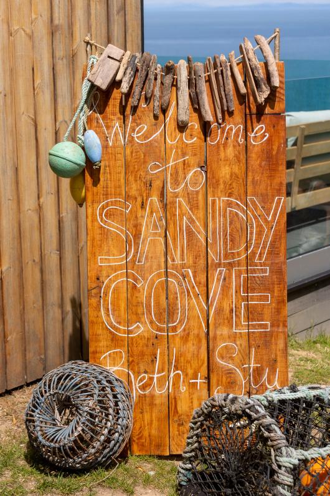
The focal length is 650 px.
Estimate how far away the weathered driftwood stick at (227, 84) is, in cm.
330.1
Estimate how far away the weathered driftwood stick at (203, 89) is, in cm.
330.5
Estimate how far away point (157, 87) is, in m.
3.320
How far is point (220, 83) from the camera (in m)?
3.320
